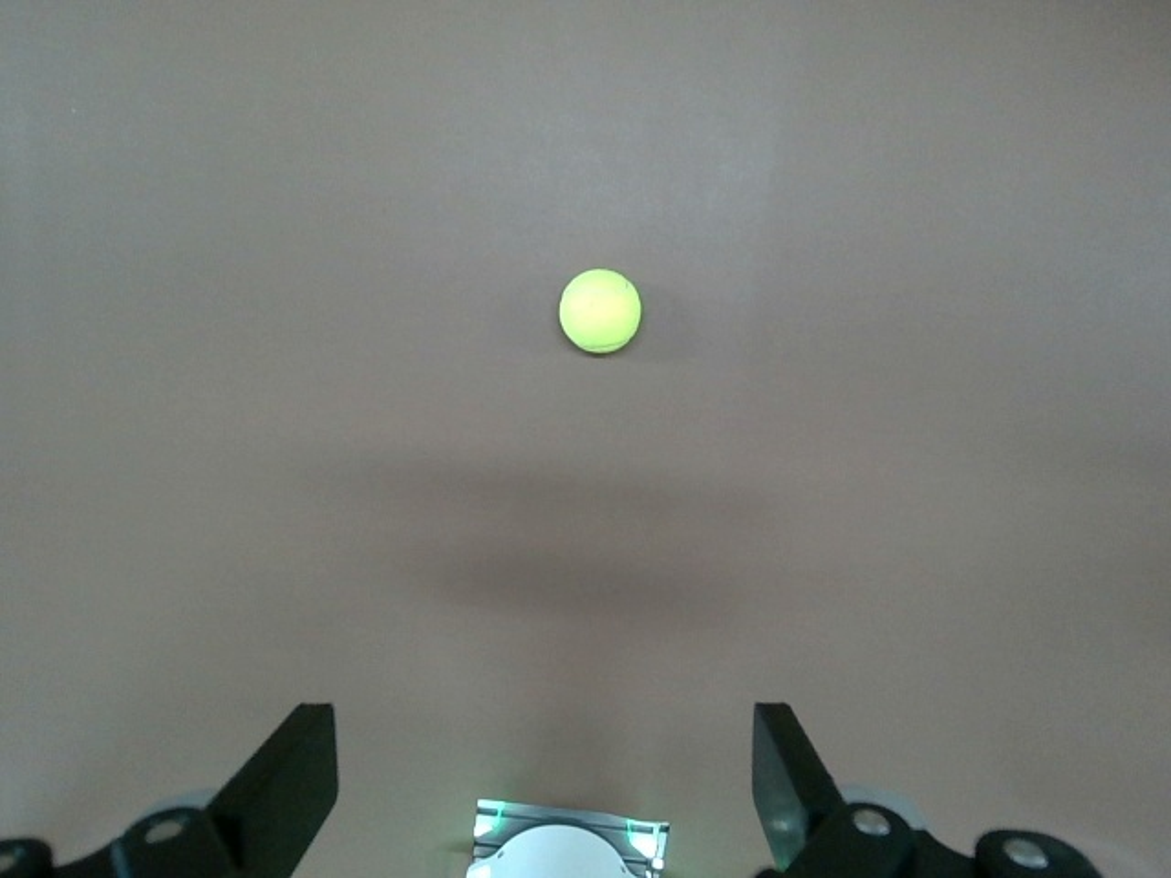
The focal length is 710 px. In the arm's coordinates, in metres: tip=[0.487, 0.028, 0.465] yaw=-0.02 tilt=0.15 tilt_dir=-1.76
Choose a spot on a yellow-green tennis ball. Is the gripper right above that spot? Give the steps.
Yellow-green tennis ball: at (599, 300)
Where the gripper would land: (592, 391)
Gap right in the picture ≈ 0.008 m
Gap up in the picture ≈ 0.079 m
Picture right, in the arm's axes = (cos(yaw), sin(yaw)) = (cos(-0.02), sin(-0.02)) = (1.000, -0.020)
Picture up, in the arm's axes = (-sin(yaw), cos(yaw)) = (0.020, 1.000)
Move = gap right × picture right + gap up × picture up = 0.008 × (1.000, -0.020) + 0.079 × (0.020, 1.000) = (0.010, 0.079) m
Target = tip + move = (0.487, 0.028) + (0.010, 0.079) = (0.497, 0.107) m
Length of the move = √(0.010² + 0.079²) = 0.080 m
Lined up (within 0.02 m)? 0.080 ≥ 0.02, so no
